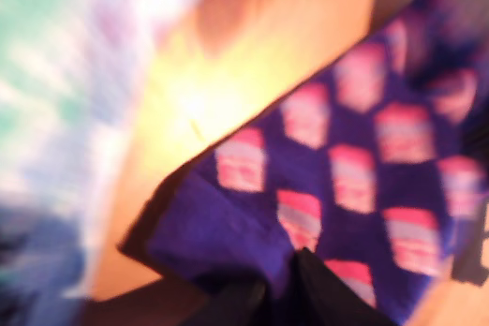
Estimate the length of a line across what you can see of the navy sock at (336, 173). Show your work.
Physical size ≈ 7.9 cm
Edge pixels: (282, 100), (423, 290)
Size in the image = √((423 - 282)² + (290 - 100)²) = 237 px
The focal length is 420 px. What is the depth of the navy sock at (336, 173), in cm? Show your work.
Distance = focal length · physical size / size in the image = 420 · 7.9 / 237 = 14.0 cm
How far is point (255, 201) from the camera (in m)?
0.130
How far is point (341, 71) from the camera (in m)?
0.156
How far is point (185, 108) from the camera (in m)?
0.150
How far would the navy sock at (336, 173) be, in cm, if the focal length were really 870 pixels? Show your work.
Distance = focal length · physical size / size in the image = 870 · 7.9 / 237 = 29.0 cm
